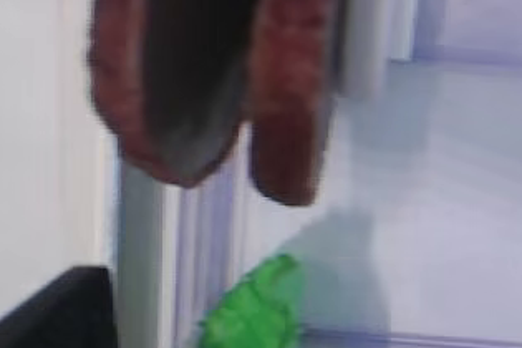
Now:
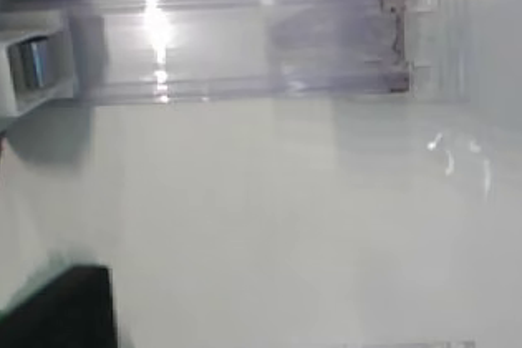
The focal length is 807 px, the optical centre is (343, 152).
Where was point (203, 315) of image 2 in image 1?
[472, 290]
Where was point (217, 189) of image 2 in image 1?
[520, 165]
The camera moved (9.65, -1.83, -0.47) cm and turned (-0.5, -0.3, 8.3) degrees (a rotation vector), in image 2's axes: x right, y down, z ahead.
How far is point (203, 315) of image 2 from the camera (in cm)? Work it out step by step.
Match in image 1: (472, 290)
Lens distortion: small
Corrected for the turn = (472, 290) rotated by (0.5, 0.3, -8.3) degrees = (494, 263)
Shift in x = 494 - 203 = 291 px
Pixels from centre = 494 - 343 = 151 px
Depth = (focal length · move right - pixels from centre · move ahead) / shift = (807 · 9.65 - 151 · (-0.47)) / 291 = (7787.55 - (-70.97)) / 291 = 7858.52 / 291 = 27.0 cm
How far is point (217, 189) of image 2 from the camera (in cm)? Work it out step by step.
Match in image 1: (520, 165)
Lens distortion: small
Corrected for the turn = (520, 165) rotated by (0.5, 0.3, -8.3) degrees = (524, 132)
Shift in x = 524 - 217 = 307 px
Pixels from centre = 524 - 343 = 181 px
Depth = (focal length · move right - pixels from centre · move ahead) / shift = (807 · 9.65 - 181 · (-0.47)) / 307 = (7787.55 - (-85.07)) / 307 = 7872.62 / 307 = 25.6 cm
